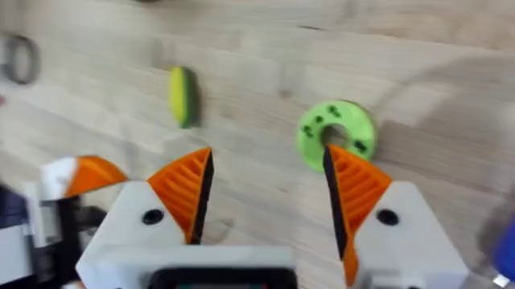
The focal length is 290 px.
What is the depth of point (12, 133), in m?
0.680
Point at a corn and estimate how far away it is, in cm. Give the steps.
Location: (181, 95)
Edge pixels: (182, 68), (186, 128)
Apparent size = √((186 - 182)² + (128 - 68)²) = 60 px
Real size ≈ 8.8 cm
Depth = focal length × real size / apparent size = 290 × 8.8 / 60 = 42.5 cm
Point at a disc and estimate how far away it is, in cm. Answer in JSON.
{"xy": [336, 132], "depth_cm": 35.5}
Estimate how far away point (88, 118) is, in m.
0.558
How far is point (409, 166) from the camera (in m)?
0.328
